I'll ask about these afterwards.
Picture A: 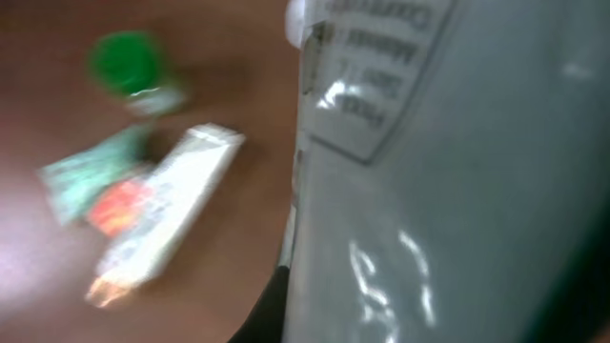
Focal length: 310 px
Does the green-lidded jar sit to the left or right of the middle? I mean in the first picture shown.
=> Left.
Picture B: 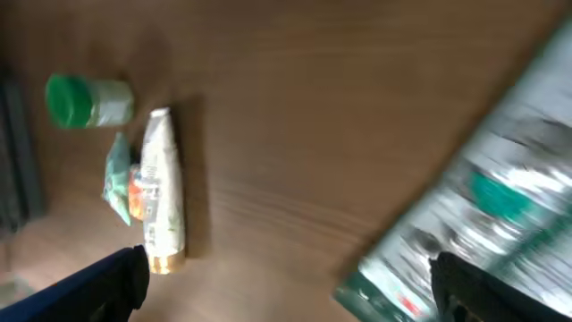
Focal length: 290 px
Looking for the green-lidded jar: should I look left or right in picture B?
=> Left.
